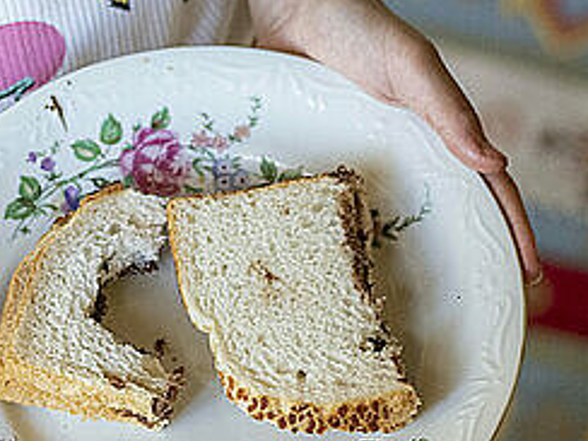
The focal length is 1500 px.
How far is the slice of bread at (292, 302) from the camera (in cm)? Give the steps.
Opposite edges: (259, 186), (324, 434)
True size: about 15.3 cm
Size in the image = sqrt((324 - 259)^2 + (434 - 186)^2) = 256 px
Depth = focal length * true size / size in the image = 1500 * 15.3 / 256 = 89.6 cm
